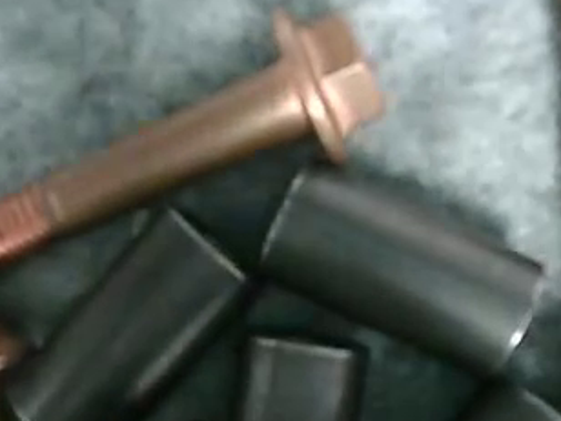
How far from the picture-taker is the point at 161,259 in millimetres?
112

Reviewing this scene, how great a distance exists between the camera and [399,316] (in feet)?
0.36

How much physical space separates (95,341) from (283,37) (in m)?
0.05

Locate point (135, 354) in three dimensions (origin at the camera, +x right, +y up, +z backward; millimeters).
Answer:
(-20, -20, -112)

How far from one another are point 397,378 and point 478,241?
0.03 metres

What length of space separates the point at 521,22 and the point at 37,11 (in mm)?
73

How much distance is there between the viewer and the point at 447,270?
0.11m

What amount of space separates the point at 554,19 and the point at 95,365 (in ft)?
0.27

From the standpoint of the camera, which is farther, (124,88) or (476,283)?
(124,88)

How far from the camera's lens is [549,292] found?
12.2 centimetres

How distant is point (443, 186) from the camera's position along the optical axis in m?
0.12

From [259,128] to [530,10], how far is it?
0.04m

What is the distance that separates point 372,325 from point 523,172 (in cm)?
3.3

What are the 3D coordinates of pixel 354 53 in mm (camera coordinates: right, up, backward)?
(10, 21, -114)

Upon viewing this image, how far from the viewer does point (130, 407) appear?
0.11 metres

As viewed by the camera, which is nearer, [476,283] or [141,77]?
[476,283]

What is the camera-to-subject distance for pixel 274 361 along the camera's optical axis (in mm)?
106

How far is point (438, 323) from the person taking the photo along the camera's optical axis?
0.11 meters

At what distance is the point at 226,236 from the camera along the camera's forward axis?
12.7 centimetres

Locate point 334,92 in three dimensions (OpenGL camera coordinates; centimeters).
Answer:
(0.7, 1.6, -11.4)
